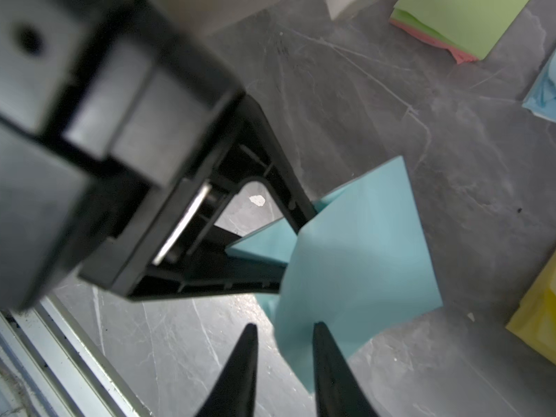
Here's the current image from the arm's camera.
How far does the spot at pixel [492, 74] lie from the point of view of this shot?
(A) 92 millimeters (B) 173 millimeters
(B) 173 millimeters
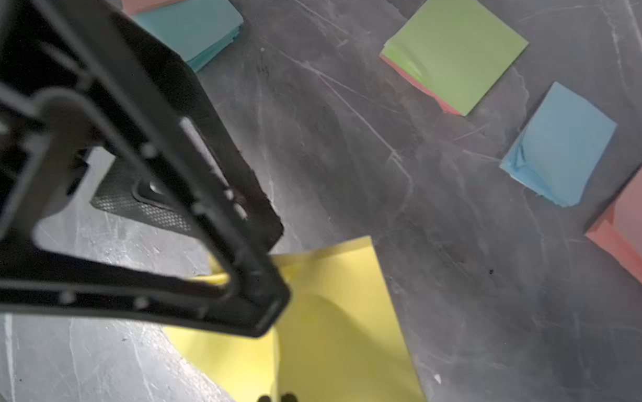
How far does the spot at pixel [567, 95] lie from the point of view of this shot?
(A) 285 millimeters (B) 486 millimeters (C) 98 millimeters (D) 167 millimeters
(A) 285 millimeters
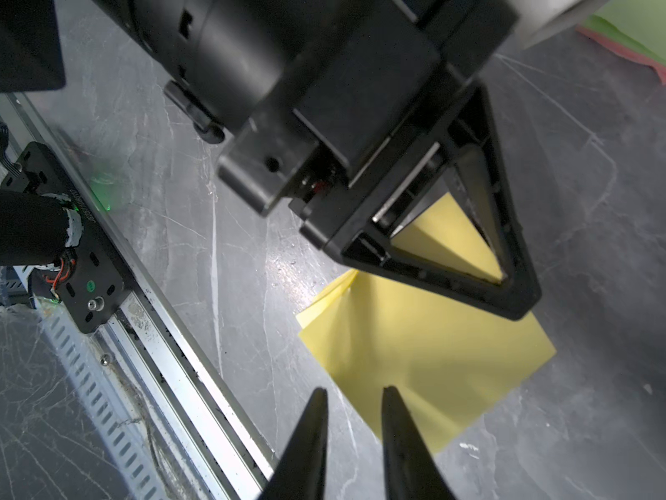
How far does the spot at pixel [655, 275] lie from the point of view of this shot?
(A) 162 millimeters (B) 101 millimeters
(A) 162 millimeters
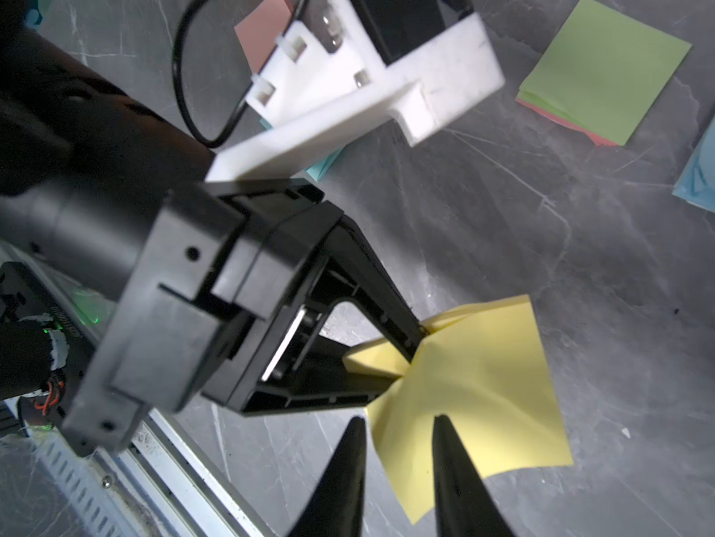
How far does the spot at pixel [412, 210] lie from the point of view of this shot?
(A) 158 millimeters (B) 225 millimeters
(B) 225 millimeters
